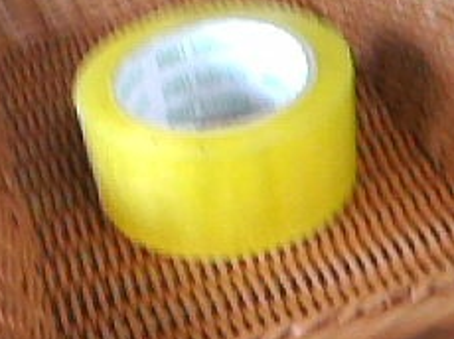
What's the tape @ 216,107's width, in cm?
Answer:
approximately 10.4 cm
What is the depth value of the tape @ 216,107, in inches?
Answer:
approximately 17.3 in
